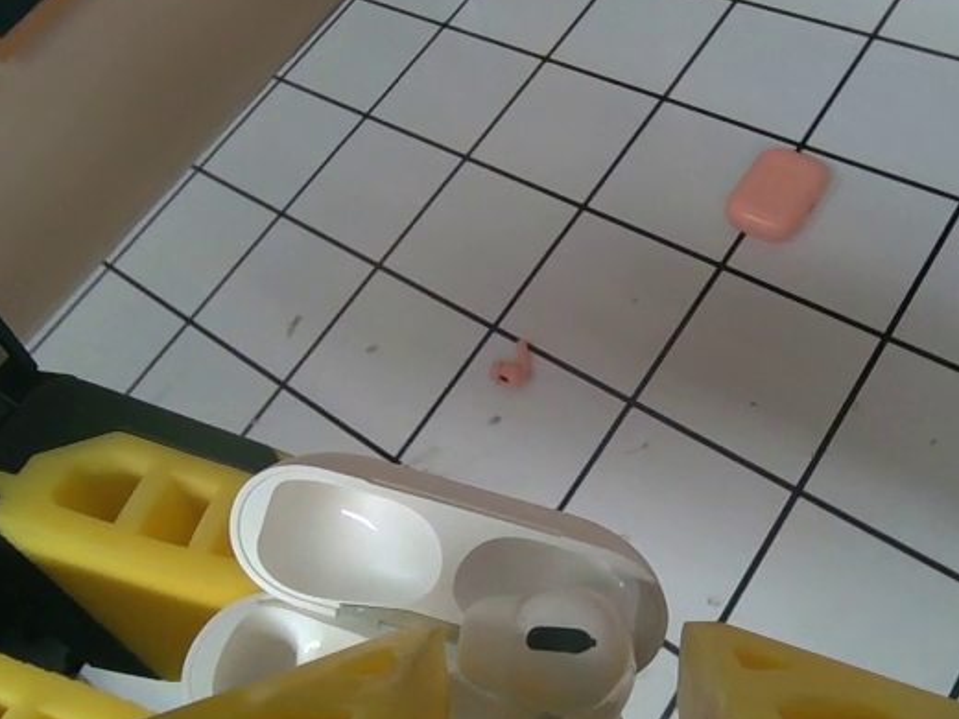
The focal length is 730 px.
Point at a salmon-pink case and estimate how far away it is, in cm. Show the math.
Location: (777, 192)
Edges: (749, 237), (803, 156)
Apparent span = sqrt((803 - 749)^2 + (237 - 156)^2) = 97 px
Physical span ≈ 5.8 cm
Depth = focal length * physical span / apparent span = 730 * 5.8 / 97 = 43.6 cm
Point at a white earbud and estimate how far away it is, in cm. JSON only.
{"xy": [548, 646], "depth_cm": 9.3}
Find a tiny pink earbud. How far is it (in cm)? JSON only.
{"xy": [509, 367], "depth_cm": 42.5}
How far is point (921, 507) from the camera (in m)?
0.353
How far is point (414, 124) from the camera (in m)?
0.534
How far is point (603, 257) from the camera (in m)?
0.451
